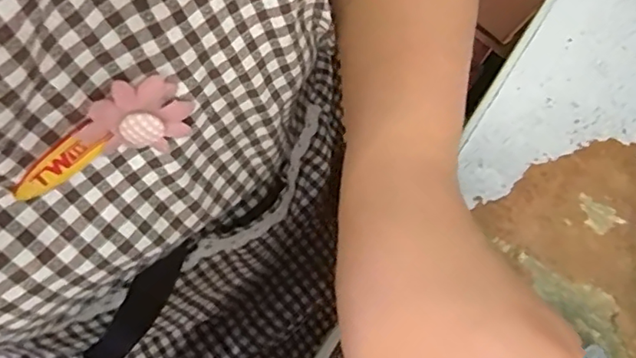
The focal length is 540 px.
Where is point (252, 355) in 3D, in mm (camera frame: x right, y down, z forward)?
(-48, 135, 451)

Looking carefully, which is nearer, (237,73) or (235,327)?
(237,73)

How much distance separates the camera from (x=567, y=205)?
0.259m

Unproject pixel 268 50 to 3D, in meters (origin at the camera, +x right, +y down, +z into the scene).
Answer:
(-0.019, -0.053, 0.219)

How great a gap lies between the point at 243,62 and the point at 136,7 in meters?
0.045

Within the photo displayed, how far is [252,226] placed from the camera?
1.178 feet

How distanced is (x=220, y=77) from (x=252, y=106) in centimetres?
2.3

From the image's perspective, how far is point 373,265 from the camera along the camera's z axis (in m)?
0.163

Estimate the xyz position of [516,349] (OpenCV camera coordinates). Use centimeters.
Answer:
(5.5, 4.7, 14.9)

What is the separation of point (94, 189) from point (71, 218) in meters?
0.013

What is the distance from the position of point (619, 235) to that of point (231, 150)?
19.1cm

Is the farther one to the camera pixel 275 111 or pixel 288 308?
pixel 288 308

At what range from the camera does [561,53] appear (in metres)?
0.275

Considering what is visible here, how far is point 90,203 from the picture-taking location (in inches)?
8.78

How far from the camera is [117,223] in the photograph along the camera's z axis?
9.05 inches

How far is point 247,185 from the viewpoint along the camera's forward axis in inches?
10.66

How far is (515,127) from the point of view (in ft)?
0.877

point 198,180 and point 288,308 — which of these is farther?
point 288,308

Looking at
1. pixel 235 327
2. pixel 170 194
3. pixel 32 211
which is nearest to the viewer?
pixel 32 211

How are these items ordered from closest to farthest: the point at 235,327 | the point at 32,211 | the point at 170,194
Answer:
the point at 32,211, the point at 170,194, the point at 235,327

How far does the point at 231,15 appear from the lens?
7.88 inches

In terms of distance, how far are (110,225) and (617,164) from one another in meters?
0.238

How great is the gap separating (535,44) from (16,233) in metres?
0.252
